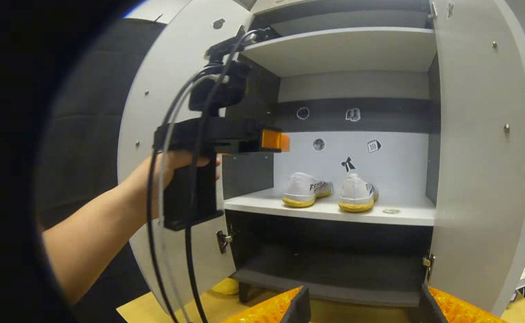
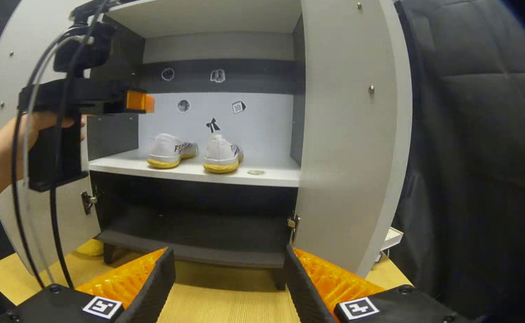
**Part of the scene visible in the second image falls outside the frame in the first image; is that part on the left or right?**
right

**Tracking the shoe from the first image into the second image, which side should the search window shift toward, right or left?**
left

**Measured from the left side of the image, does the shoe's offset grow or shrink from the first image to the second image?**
shrink

